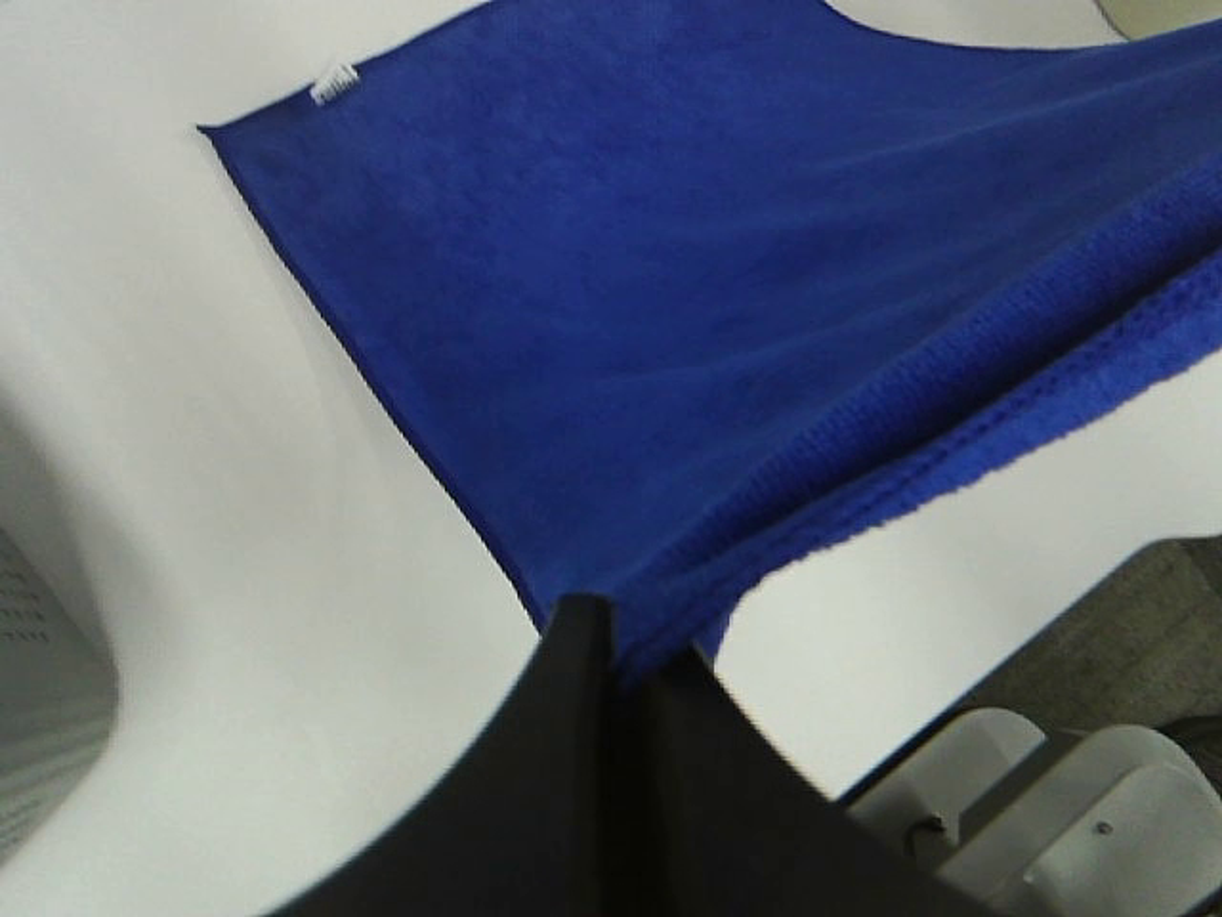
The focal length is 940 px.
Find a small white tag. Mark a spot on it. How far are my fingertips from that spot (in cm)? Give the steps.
Where the fingertips would meet: pixel (606, 664), depth ~ 12.1 cm
Small white tag: pixel (340, 77), depth ~ 49.1 cm
Forward = object depth - fingertip depth = 49.1 - 12.1 = 37.0 cm
Right of the fingertips ~ -13.8 cm
Down from the fingertips ~ -20.7 cm
Straight-line distance = sqrt(forward**2 + right**2 + down**2) = sqrt(37.0**2 + (-13.8)**2 + (-20.7)**2) = 44.6 cm
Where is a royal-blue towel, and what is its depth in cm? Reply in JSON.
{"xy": [604, 316], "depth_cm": 46.2}
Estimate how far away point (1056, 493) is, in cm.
49.6
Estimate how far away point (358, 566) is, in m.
0.437
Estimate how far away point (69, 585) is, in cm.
41.6
